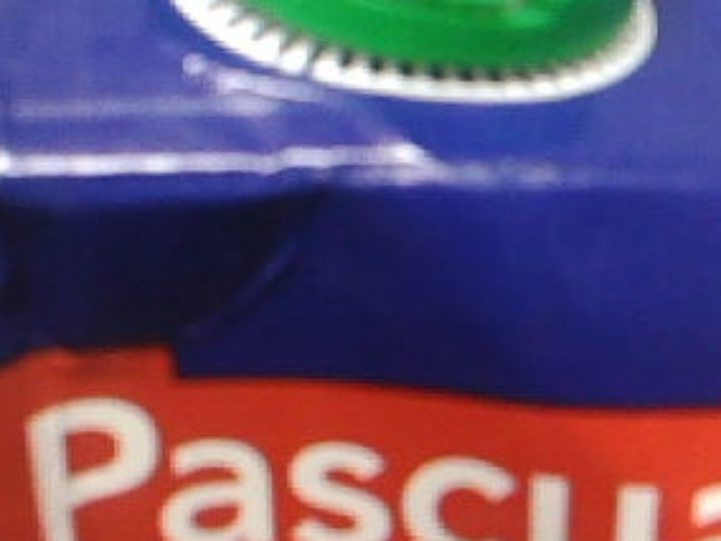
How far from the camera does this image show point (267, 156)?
2.26 inches

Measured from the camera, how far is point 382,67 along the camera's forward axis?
62 mm

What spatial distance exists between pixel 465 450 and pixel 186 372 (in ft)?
0.05

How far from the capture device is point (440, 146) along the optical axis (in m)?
0.06

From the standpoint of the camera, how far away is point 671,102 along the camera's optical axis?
6.1 cm

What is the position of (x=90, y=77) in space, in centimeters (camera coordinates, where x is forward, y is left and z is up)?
(6.1, 1.3, 1.0)

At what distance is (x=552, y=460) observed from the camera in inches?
2.54

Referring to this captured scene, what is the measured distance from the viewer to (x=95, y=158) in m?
0.06

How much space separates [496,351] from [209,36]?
0.02 m

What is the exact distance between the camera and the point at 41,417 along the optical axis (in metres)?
0.06

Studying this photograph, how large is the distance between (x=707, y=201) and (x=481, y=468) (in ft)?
0.06

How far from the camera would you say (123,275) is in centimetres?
5.9

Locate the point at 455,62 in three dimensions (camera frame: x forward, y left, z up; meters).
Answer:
(0.061, -0.005, 0.010)

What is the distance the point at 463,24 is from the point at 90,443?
0.092 feet

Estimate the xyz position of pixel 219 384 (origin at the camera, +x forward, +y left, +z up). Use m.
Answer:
(0.063, 0.007, -0.006)

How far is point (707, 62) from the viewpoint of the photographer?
0.208 ft
